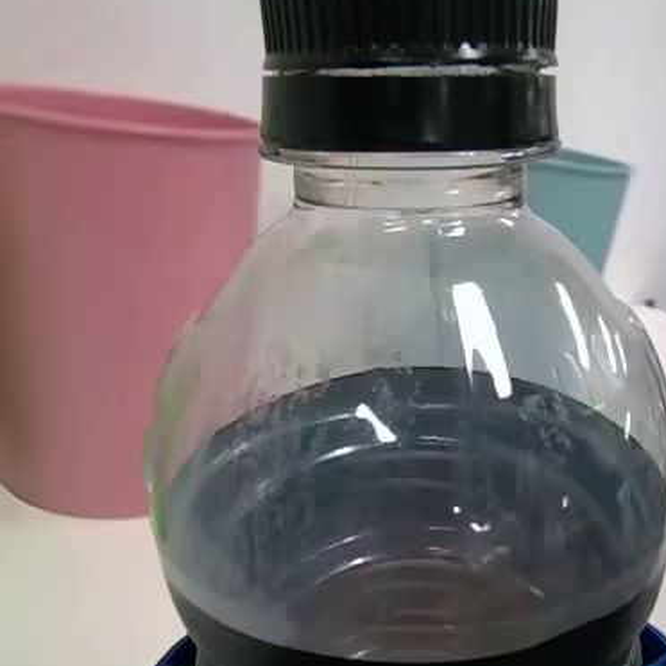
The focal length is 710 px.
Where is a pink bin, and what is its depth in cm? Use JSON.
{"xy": [99, 303], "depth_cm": 36.0}
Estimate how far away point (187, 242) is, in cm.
36.7
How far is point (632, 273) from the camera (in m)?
0.991
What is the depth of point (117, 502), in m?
0.412
